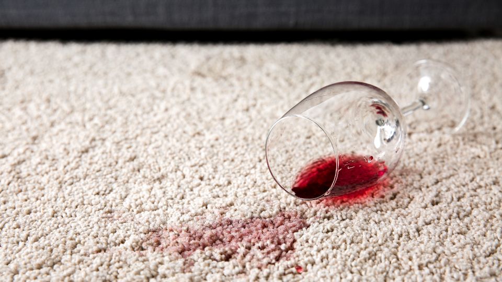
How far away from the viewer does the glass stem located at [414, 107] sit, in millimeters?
~695 mm
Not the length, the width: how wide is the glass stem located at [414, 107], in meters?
~0.008 m
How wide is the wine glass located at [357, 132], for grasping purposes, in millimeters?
~85 mm
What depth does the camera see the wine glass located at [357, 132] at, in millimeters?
~587 mm
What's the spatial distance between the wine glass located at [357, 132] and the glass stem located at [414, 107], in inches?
~5.1 in
